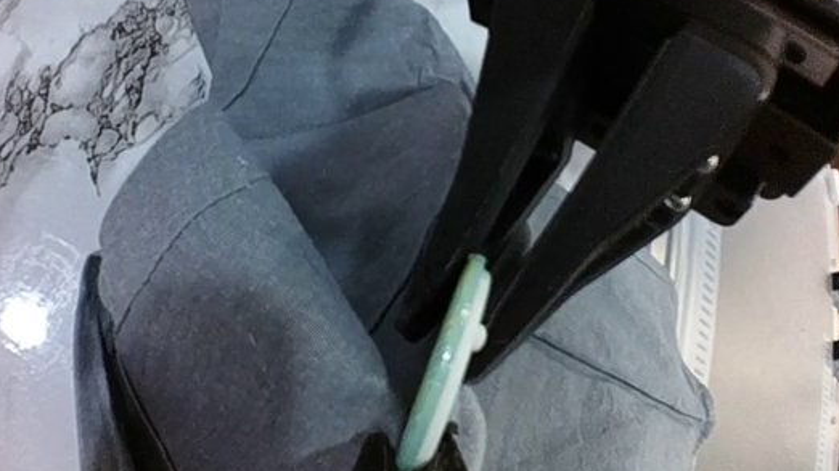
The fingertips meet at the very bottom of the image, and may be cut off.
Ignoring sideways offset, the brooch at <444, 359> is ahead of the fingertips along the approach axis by 0.5cm.
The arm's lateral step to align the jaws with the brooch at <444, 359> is 0.6cm to the right.
